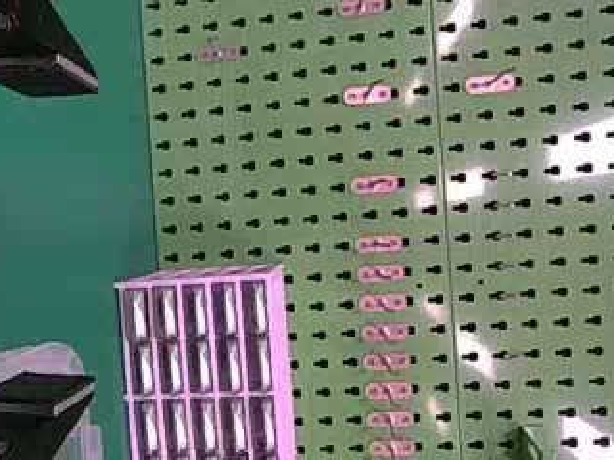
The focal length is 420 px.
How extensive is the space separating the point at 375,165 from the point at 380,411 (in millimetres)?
418

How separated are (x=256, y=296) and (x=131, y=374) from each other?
21.3 cm

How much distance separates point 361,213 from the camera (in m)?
0.705

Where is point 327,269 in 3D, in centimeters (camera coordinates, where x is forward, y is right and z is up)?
(71.0, 3.4, -6.7)

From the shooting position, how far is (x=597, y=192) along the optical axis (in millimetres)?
687

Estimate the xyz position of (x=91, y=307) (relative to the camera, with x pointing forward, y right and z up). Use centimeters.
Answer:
(51.4, -27.6, -9.9)

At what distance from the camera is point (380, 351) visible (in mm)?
707

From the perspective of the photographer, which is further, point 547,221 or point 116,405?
point 547,221

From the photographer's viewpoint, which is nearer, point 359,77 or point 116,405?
point 116,405

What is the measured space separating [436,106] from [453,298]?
0.321 m

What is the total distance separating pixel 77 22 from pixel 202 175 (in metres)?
0.285

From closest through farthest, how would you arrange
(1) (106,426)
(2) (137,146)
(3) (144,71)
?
(1) (106,426), (2) (137,146), (3) (144,71)

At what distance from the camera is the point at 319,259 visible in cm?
71.0

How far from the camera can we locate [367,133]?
70.1 cm

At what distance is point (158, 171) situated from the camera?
28.39 inches

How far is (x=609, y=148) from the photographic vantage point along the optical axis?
0.684 meters

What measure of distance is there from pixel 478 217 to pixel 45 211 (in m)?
0.626

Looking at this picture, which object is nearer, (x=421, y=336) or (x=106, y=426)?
(x=106, y=426)

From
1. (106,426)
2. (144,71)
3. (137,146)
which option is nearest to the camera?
(106,426)

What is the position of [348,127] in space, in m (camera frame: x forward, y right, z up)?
(0.704, 0.069, 0.173)

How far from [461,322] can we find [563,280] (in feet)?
0.582

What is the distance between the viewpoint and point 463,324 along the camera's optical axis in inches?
27.59

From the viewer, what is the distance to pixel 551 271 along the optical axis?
69.3 cm
